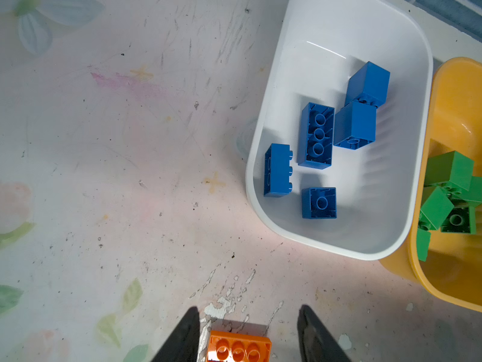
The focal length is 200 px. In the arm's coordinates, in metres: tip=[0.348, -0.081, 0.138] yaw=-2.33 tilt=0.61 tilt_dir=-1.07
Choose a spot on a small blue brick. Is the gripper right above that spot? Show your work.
Small blue brick: at (278, 170)
Spot straight below the gripper: (222, 259)
Gap right in the image ≈ 0.052 m
Gap up in the image ≈ 0.084 m
Image right, in the arm's axes = (cos(yaw), sin(yaw)) = (cos(-2.33), sin(-2.33)) = (-0.688, -0.725)
Image up, in the arm's axes = (-sin(yaw), cos(yaw)) = (0.725, -0.688)
Move = gap right × image right + gap up × image up = 0.052 × (-0.688, -0.725) + 0.084 × (0.725, -0.688) = (0.025, -0.095) m
New position = tip + move = (0.348, -0.081) + (0.025, -0.095) = (0.373, -0.176) m
Length of the move = √(0.025² + (-0.095)²) = 0.098 m
Lined up (within 0.02 m)? 0.098 ≥ 0.02, so no
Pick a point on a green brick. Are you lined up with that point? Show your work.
Green brick: at (437, 206)
Spot straight below the gripper: (222, 259)
Gap right in the image ≈ 0.240 m
Gap up in the image ≈ 0.052 m
Image right, in the arm's axes = (cos(yaw), sin(yaw)) = (cos(-2.33), sin(-2.33)) = (-0.688, -0.725)
Image up, in the arm's axes = (-sin(yaw), cos(yaw)) = (0.725, -0.688)
Move = gap right × image right + gap up × image up = 0.240 × (-0.688, -0.725) + 0.052 × (0.725, -0.688) = (-0.127, -0.210) m
New position = tip + move = (0.348, -0.081) + (-0.127, -0.210) = (0.221, -0.291) m
Length of the move = √((-0.127)² + (-0.210)²) = 0.245 m
Lined up (within 0.02 m)? 0.245 ≥ 0.02, so no
